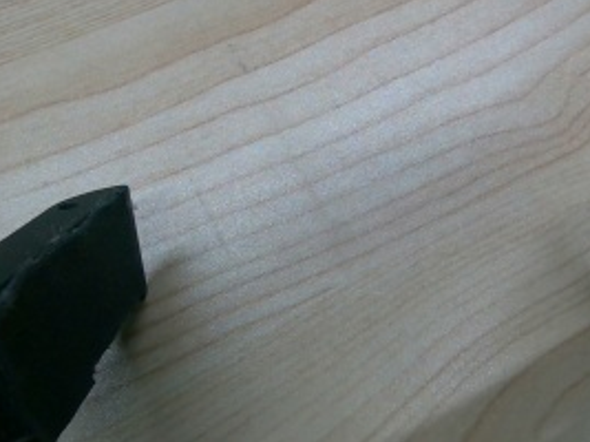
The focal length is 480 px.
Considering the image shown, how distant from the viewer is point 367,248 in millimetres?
100

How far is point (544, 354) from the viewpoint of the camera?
0.09 m

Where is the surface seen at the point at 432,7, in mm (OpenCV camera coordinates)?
(36, -56, 121)

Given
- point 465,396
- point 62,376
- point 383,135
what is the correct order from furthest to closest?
point 383,135 → point 465,396 → point 62,376

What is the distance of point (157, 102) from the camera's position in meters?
0.12

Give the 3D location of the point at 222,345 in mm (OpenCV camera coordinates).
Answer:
(-14, 24, 95)

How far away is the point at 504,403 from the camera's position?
0.09 metres

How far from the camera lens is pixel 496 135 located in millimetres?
107

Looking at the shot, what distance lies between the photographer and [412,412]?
8.8 centimetres

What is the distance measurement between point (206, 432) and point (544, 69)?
11.1 cm

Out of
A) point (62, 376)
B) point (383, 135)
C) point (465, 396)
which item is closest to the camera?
point (62, 376)

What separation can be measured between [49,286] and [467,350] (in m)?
0.07

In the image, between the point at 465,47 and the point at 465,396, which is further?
the point at 465,47

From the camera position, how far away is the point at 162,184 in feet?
0.35

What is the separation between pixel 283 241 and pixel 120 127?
1.86 inches

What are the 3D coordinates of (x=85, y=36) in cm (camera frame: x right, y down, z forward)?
(-5.2, -4.6, 12.4)

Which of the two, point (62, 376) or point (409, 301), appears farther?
point (409, 301)

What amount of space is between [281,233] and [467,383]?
4.8 centimetres

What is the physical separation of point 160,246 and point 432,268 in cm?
5.7

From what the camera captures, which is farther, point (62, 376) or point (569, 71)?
point (569, 71)

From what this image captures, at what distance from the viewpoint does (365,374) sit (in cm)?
9.1

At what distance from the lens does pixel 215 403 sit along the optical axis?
9.2 centimetres

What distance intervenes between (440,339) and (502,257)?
0.072ft
